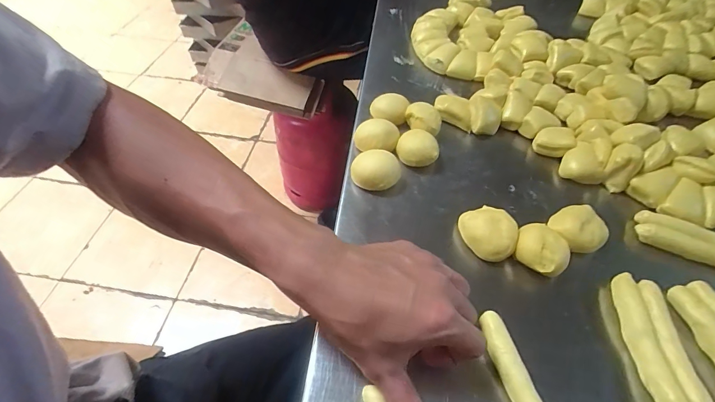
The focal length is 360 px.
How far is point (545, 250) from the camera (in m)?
0.290
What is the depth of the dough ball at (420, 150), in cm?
38.5
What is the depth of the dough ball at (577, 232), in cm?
32.4
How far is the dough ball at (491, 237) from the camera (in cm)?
32.0
